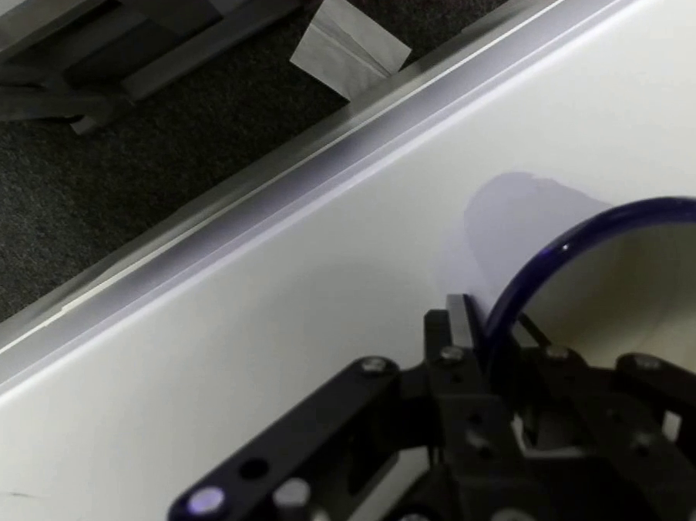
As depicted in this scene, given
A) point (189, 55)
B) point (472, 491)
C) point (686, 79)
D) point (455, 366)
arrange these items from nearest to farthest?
point (472, 491)
point (455, 366)
point (686, 79)
point (189, 55)

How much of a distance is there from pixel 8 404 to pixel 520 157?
267 millimetres

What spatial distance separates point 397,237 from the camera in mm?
248

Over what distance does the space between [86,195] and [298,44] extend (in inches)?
20.99

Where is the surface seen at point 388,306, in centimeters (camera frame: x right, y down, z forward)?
(2.0, 2.3, 25.6)

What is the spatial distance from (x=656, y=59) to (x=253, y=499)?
25.3 cm

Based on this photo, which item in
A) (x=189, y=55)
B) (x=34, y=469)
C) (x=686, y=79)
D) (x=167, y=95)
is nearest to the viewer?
(x=686, y=79)

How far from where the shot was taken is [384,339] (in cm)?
26.1

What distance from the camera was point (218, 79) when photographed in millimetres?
1066

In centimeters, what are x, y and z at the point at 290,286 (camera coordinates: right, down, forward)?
(-2.7, 1.2, 25.0)

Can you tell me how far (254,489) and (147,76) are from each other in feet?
3.43

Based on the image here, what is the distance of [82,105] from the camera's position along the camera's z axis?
33.29 inches

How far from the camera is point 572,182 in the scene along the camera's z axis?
0.811 ft

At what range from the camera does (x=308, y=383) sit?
0.867 ft

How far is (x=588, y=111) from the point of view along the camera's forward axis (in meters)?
0.24

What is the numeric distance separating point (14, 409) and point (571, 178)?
0.938 feet

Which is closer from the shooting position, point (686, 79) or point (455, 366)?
point (455, 366)

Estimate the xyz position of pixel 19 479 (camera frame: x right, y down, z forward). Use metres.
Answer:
(-0.161, 0.108, 0.266)

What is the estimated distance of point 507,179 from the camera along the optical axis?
0.802ft

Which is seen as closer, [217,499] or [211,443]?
[217,499]

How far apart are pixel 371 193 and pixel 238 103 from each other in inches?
36.07

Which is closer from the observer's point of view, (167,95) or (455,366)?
(455,366)

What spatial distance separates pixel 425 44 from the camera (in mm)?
1067
